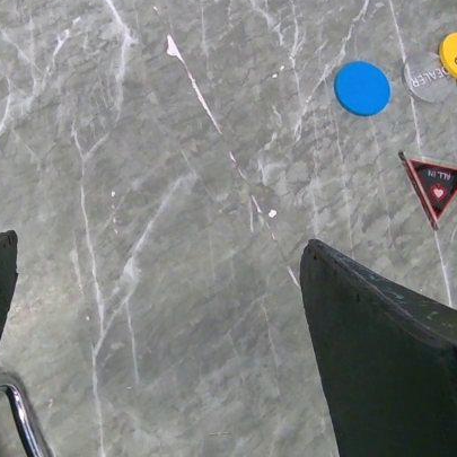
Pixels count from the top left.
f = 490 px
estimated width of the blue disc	5.0 centimetres
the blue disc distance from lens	42.7 centimetres
